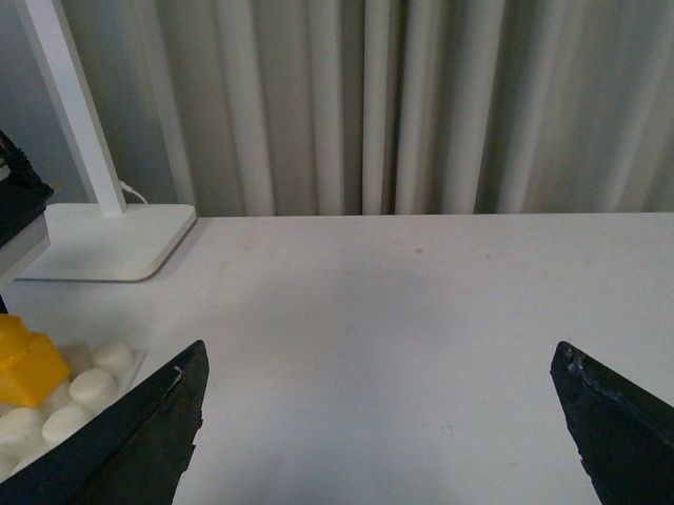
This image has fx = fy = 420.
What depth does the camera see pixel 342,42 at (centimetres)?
Pixel 342,42 has a depth from the camera of 51.5cm.
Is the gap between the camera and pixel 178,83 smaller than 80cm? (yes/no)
yes
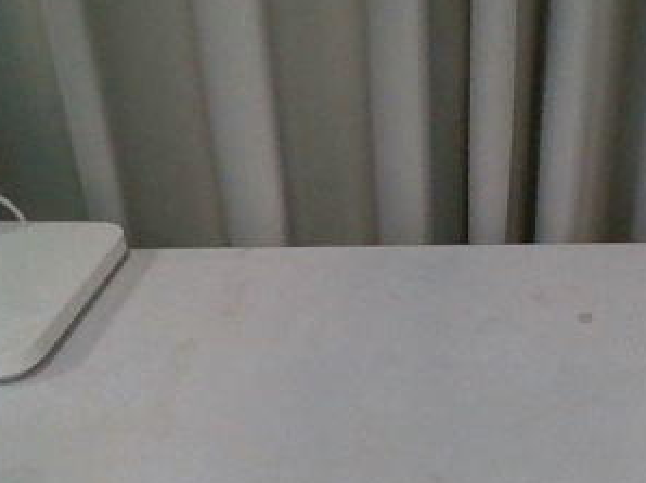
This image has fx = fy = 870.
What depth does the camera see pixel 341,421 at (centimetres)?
Pixel 341,421 has a depth from the camera of 40.5cm.
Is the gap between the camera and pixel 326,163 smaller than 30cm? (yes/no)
no
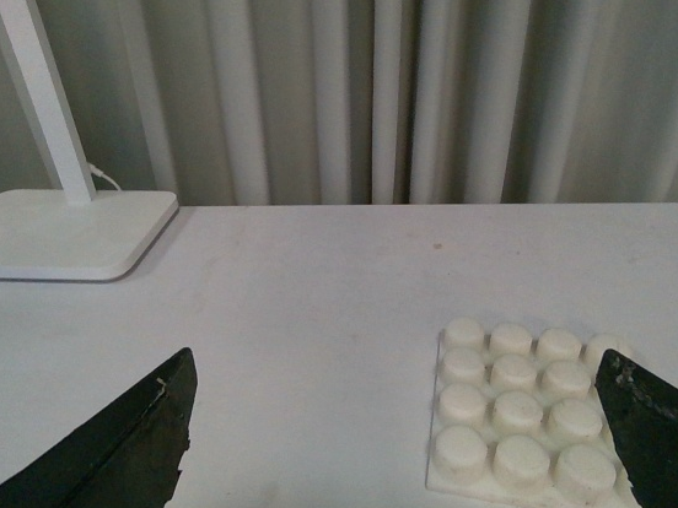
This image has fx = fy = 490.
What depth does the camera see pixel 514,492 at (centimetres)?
Pixel 514,492 has a depth from the camera of 26.1cm.
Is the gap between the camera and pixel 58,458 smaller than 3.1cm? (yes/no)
no
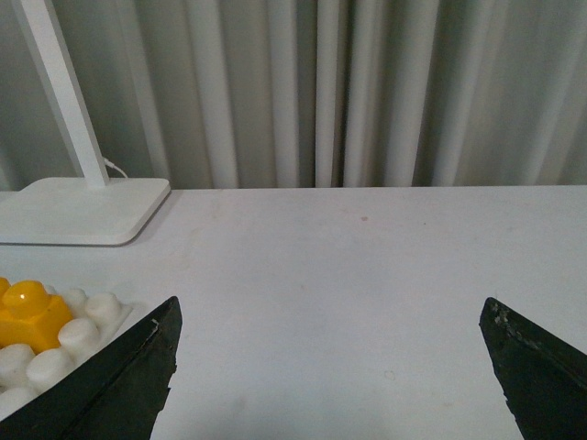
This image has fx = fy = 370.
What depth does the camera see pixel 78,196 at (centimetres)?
Pixel 78,196 has a depth from the camera of 52.8cm.
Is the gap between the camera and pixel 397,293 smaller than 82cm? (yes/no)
yes
